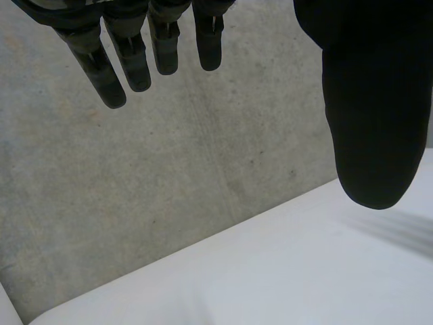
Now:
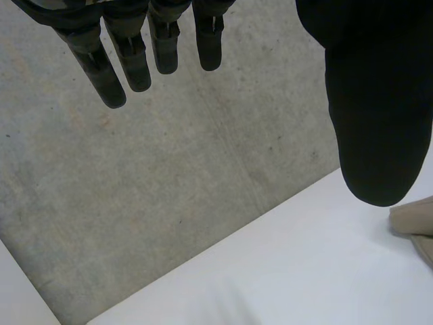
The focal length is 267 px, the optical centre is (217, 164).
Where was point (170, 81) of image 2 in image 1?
[163, 83]
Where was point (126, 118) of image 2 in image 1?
[115, 113]
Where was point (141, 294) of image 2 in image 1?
[104, 289]
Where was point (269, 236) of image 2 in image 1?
[238, 246]
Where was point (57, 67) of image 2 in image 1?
[51, 52]
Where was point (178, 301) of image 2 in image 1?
[141, 300]
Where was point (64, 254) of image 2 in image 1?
[31, 239]
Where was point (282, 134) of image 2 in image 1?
[264, 149]
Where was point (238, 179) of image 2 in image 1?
[216, 186]
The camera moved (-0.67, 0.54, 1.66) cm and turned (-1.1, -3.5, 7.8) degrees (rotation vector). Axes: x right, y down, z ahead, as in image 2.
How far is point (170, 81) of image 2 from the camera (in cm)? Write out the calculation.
In image 1: (163, 83)
Lens distortion: small
Without the rotation = (163, 83) rotated by (1.1, 3.5, -7.8) degrees = (169, 85)
Parallax in y = 85 - 81 = 4 px, too small to triangulate
Depth ≈ 65.7 cm
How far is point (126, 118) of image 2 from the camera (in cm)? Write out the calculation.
In image 1: (115, 113)
Lens distortion: small
Without the rotation = (115, 113) rotated by (1.1, 3.5, -7.8) degrees = (127, 122)
Parallax in y = 122 - 118 = 4 px, too small to triangulate
Depth ≈ 63.8 cm
